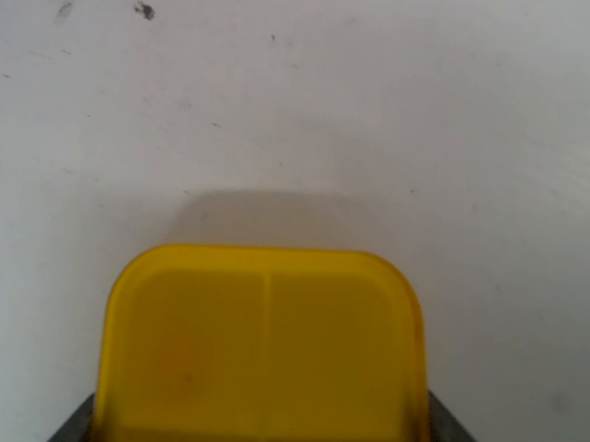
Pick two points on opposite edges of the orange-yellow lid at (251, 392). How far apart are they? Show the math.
True size ~ 6.7 cm
Opposite edges: (97, 392), (426, 392)
Size in pixels = 426 - 97 = 329 px
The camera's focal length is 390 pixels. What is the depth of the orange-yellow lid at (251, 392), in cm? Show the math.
Depth = focal length * true size / size in pixels = 390 * 6.7 / 329 = 7.9 cm
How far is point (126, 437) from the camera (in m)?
0.077
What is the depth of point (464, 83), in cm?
11.7
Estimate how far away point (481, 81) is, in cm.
11.7
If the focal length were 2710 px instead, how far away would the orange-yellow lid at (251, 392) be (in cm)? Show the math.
Depth = focal length * true size / size in pixels = 2710 * 6.7 / 329 = 55.2 cm
